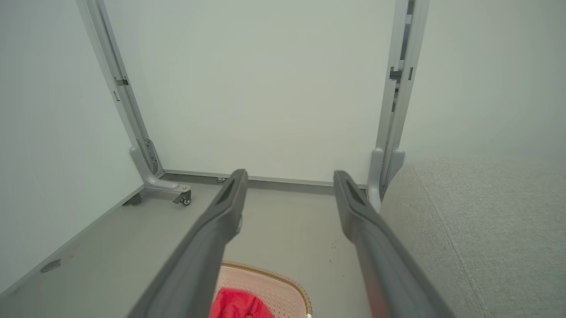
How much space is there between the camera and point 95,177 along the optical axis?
0.728 m

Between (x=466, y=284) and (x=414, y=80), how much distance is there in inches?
22.71

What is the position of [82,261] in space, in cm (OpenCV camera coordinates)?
(-66.6, 34.9, 69.6)

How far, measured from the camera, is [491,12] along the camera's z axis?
52.1cm

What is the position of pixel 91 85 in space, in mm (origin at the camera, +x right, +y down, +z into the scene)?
(-626, -238, 691)

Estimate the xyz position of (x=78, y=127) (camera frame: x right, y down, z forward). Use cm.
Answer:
(-64.6, -9.5, 66.9)

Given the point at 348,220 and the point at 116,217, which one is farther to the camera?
the point at 116,217

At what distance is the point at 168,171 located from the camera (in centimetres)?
104.0

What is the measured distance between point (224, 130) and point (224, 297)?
57.8 cm

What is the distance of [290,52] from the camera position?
2.235 ft

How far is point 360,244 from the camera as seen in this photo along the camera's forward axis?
0.077m

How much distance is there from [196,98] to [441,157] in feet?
2.624

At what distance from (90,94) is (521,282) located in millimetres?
1062

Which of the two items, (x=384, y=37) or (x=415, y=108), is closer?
(x=384, y=37)

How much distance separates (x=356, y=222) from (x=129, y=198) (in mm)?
1020

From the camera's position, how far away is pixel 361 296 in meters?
0.537

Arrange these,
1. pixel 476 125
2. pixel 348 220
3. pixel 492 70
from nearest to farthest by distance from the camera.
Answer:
1. pixel 348 220
2. pixel 492 70
3. pixel 476 125

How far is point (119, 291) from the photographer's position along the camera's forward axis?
59.7 cm

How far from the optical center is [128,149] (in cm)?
84.1

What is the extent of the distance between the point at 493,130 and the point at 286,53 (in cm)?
68.7

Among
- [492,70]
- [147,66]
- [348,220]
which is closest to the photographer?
[348,220]

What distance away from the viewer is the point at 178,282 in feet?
0.189

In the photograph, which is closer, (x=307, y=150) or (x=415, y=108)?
(x=415, y=108)
